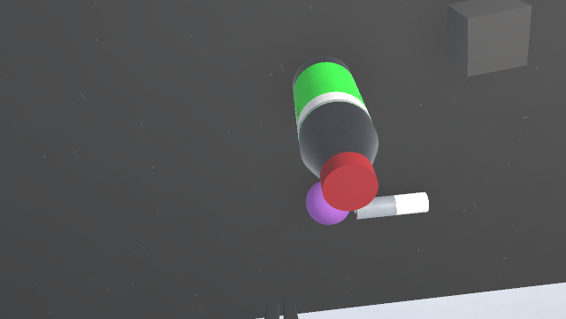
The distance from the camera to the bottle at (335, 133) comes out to 259 millimetres.
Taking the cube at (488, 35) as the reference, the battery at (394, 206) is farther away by 103 millimetres.
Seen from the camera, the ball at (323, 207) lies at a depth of 385 millimetres.
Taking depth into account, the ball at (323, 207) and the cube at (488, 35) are 180 millimetres apart.
